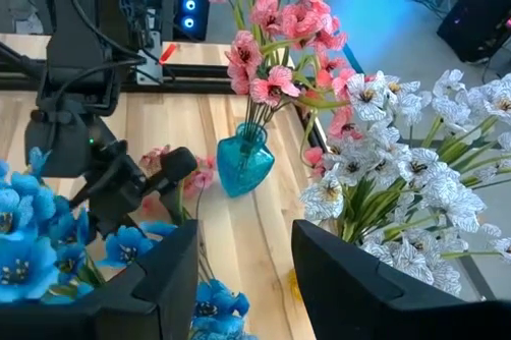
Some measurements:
Edge to edge, how wide is the teal vase at (245, 157)? Use meters. A rough figure will do.
0.08
